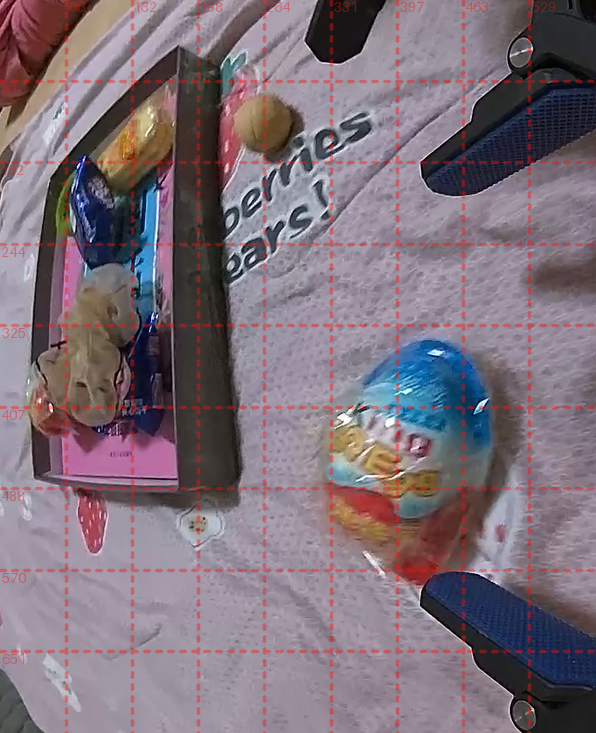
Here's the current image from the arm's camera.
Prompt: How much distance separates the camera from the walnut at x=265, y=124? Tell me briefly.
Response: Depth: 20.7 cm.

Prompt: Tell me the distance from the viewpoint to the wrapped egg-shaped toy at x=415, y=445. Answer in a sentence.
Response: I'd say 11.9 cm.

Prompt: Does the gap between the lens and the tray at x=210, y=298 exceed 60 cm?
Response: no

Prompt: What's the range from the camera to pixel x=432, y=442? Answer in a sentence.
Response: The camera is 11.8 cm from pixel x=432, y=442.

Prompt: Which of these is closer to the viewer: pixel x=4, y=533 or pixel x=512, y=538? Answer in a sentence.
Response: Pixel x=512, y=538 sits closer.

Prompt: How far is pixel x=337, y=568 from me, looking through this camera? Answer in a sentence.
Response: It's about 17.7 cm away.

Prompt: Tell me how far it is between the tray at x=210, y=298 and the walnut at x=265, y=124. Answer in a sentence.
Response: It's about 9.9 cm.

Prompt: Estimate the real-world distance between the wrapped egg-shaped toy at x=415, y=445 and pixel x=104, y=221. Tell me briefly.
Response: Estimated: 27.7 cm.

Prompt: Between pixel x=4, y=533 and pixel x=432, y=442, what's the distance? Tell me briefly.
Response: Roughly 59.1 cm.

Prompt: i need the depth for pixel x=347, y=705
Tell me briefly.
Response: Roughly 15.9 cm.

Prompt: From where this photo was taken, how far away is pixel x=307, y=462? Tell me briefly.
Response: Looks like 19.9 cm.

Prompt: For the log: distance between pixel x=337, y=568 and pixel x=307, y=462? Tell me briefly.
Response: Estimated: 4.9 cm.

